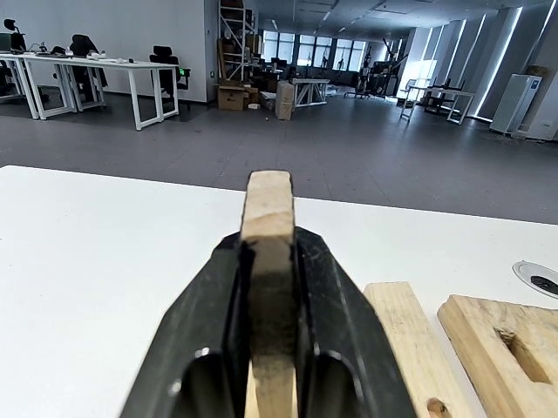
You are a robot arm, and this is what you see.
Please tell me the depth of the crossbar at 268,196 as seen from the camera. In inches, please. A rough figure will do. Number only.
3
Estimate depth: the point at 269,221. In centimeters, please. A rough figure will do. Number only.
7
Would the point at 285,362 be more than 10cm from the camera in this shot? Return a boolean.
false
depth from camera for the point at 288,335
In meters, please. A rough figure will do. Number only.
0.07
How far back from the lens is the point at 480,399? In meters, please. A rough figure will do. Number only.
0.14
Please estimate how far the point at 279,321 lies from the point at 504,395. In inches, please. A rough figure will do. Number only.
6
